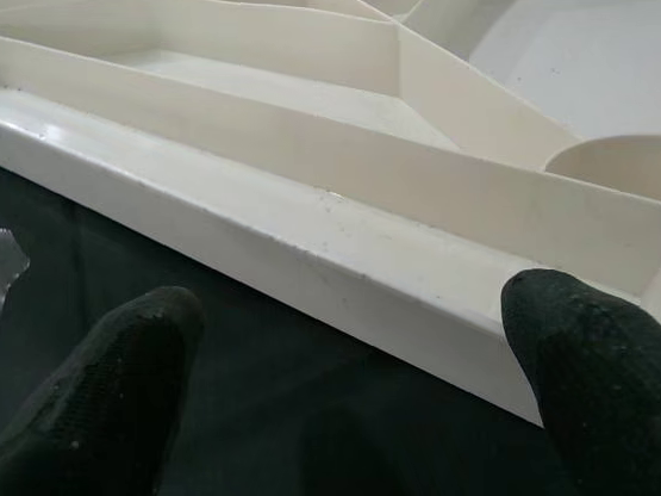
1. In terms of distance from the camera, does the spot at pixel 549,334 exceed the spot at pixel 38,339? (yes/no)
No.
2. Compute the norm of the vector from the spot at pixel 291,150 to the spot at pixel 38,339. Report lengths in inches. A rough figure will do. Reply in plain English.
Taking depth into account, the spot at pixel 291,150 and the spot at pixel 38,339 are 4 in apart.
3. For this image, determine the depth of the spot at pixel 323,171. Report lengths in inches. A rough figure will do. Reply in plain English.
Seen from the camera, the spot at pixel 323,171 lies at a depth of 7 in.
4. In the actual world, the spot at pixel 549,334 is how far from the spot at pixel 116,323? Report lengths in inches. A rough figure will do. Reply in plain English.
distance from the spot at pixel 549,334 to the spot at pixel 116,323 is roughly 3 in
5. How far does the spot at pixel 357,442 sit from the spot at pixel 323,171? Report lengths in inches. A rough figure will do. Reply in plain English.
The actual distance between the spot at pixel 323,171 and the spot at pixel 357,442 is close to 4 in.
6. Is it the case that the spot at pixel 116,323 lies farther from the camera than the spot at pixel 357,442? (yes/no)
No.
